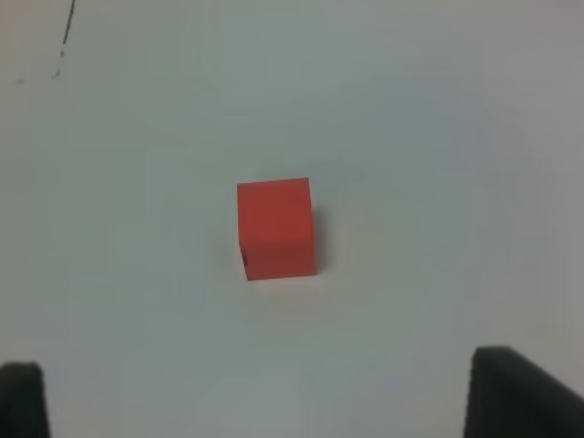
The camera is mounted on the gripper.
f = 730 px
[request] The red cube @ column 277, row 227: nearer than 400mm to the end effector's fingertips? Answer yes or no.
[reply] Yes
